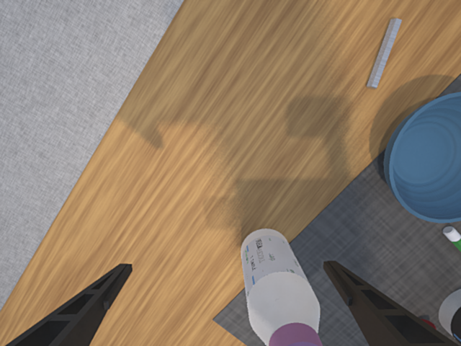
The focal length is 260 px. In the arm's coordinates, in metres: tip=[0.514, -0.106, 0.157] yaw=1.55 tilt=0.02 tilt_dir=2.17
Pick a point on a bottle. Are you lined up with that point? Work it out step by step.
Bottle: pixel (278, 292)
Spot straight below the gripper: (225, 195)
Error right in the picture ≈ 0.032 m
Error up in the picture ≈ -0.037 m
Picture right, in the arm's axes = (cos(yaw), sin(yaw)) = (cos(1.55), sin(1.55)) = (0.021, 1.000)
Picture up, in the arm's axes = (-sin(yaw), cos(yaw)) = (-1.000, 0.021)
Move = error right × picture right + error up × picture up = 0.032 × (0.021, 1.000) + (-0.037) × (-1.000, 0.021) = (0.038, 0.031) m
Goal = tip + move = (0.514, -0.106) + (0.038, 0.031) = (0.552, -0.075) m
Distance to move = √(0.038² + 0.031²) = 0.049 m
Lined up (within 0.02 m)? 0.049 ≥ 0.02, so no
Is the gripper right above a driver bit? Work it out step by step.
Driver bit: pixel (384, 53)
Spot straight below the gripper: (225, 195)
Error right in the picture ≈ 0.132 m
Error up in the picture ≈ 0.123 m
Picture right, in the arm's axes = (cos(yaw), sin(yaw)) = (cos(1.55), sin(1.55)) = (0.021, 1.000)
Picture up, in the arm's axes = (-sin(yaw), cos(yaw)) = (-1.000, 0.021)
Move = error right × picture right + error up × picture up = 0.132 × (0.021, 1.000) + 0.123 × (-1.000, 0.021) = (-0.120, 0.135) m
Goal = tip + move = (0.514, -0.106) + (-0.120, 0.135) = (0.394, 0.029) m
Distance to move = √((-0.120)² + 0.135²) = 0.181 m
Lined up (within 0.02 m)? 0.181 ≥ 0.02, so no
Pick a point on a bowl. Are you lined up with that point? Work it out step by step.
Bowl: pixel (428, 161)
Spot straight below the gripper: (225, 195)
Error right in the picture ≈ 0.185 m
Error up in the picture ≈ 0.032 m
Picture right, in the arm's axes = (cos(yaw), sin(yaw)) = (cos(1.55), sin(1.55)) = (0.021, 1.000)
Picture up, in the arm's axes = (-sin(yaw), cos(yaw)) = (-1.000, 0.021)
Move = error right × picture right + error up × picture up = 0.185 × (0.021, 1.000) + 0.032 × (-1.000, 0.021) = (-0.028, 0.186) m
Goal = tip + move = (0.514, -0.106) + (-0.028, 0.186) = (0.486, 0.080) m
Distance to move = √((-0.028)² + 0.186²) = 0.188 m
Lined up (within 0.02 m)? 0.188 ≥ 0.02, so no
